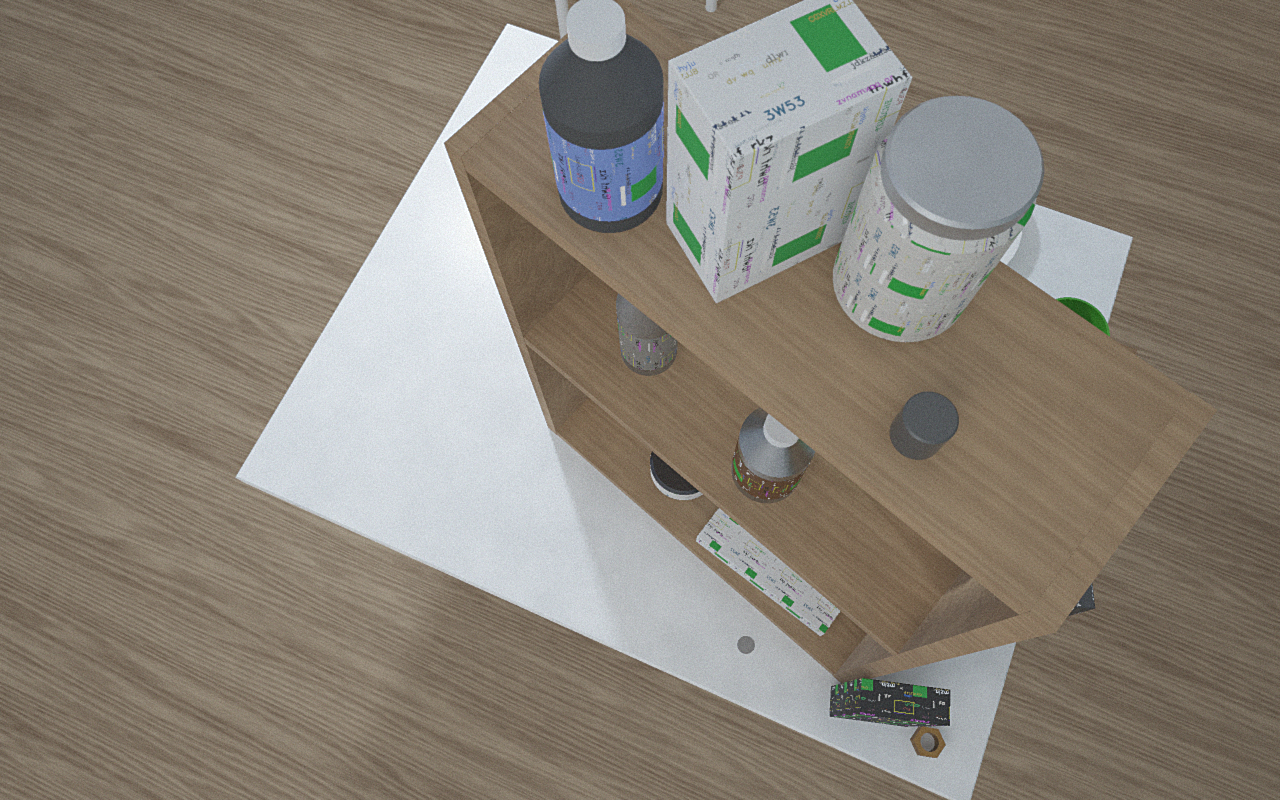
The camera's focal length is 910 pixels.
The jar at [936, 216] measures 0.081 metres across.
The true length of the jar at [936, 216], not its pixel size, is 0.147 metres.
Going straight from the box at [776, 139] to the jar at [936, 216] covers 0.086 metres.
